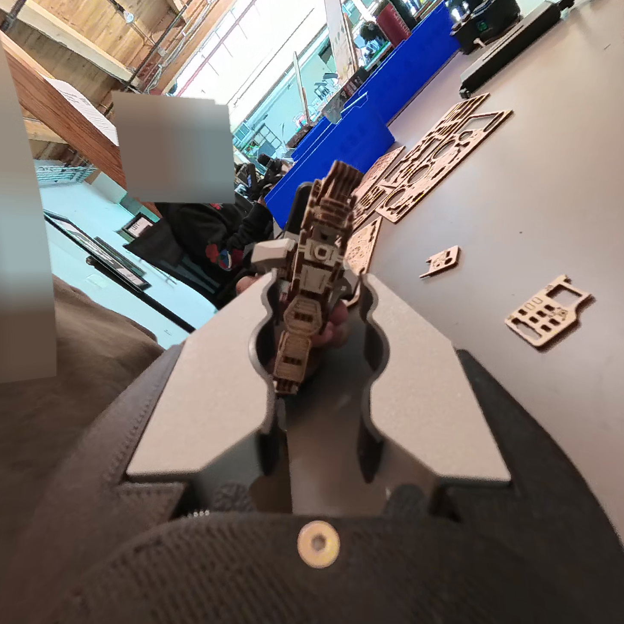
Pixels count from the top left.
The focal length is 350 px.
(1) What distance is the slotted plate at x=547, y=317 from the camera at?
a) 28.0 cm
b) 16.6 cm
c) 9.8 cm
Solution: b)
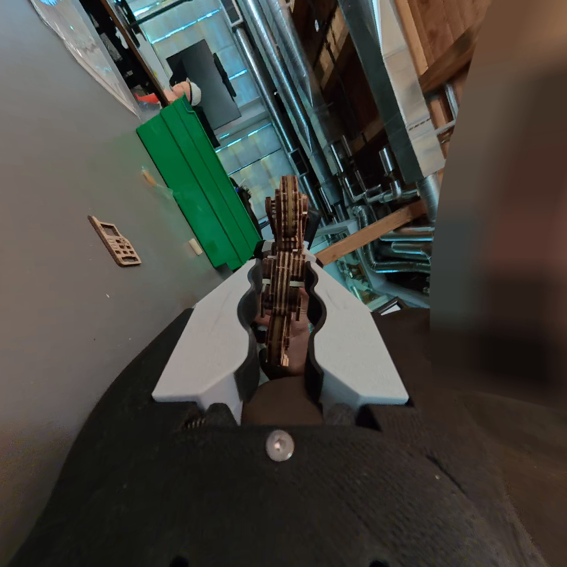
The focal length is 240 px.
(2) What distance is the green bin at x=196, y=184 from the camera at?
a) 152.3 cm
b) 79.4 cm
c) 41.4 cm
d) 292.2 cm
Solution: c)
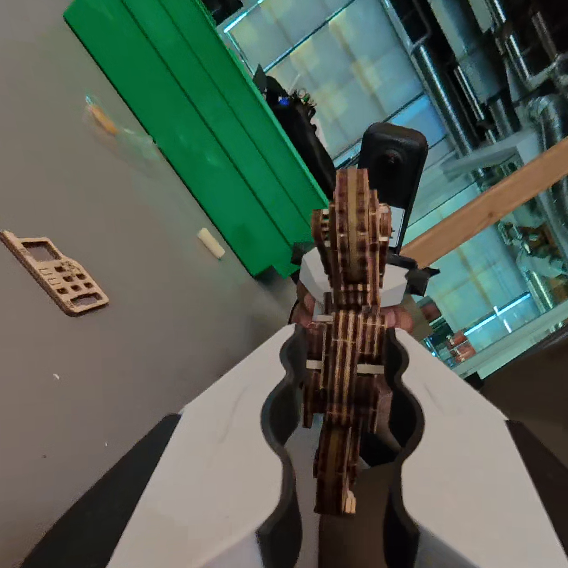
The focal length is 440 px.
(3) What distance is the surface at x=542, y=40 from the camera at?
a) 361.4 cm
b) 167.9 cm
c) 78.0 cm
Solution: a)
